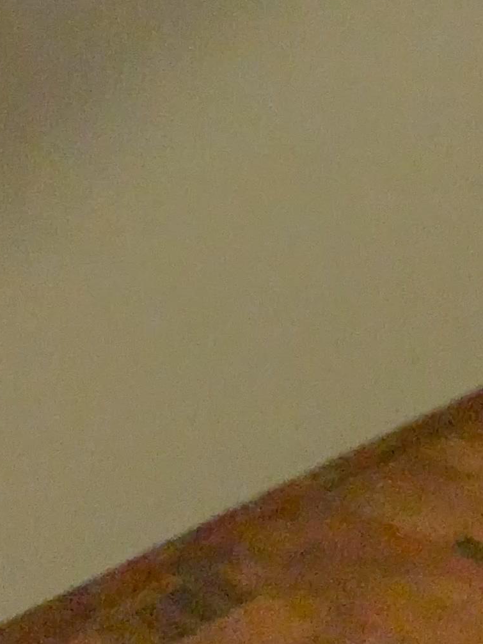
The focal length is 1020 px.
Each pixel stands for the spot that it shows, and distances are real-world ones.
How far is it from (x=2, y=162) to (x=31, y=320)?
41 centimetres

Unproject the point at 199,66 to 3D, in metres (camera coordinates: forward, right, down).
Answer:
(2.68, -0.11, -0.69)

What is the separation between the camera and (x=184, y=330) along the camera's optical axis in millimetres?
2867

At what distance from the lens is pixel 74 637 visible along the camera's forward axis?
2664 mm

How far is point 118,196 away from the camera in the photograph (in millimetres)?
2614

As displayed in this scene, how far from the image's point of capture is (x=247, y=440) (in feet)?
10.3

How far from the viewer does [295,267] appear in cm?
311

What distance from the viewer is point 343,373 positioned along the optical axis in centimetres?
340

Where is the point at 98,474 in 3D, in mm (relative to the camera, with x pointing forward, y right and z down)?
(2770, -382, 402)

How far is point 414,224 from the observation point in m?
3.46

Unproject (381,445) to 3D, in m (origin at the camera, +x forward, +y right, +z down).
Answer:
(3.58, 0.48, 0.42)

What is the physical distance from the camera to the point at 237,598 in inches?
111

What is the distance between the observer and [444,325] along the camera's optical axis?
372 cm
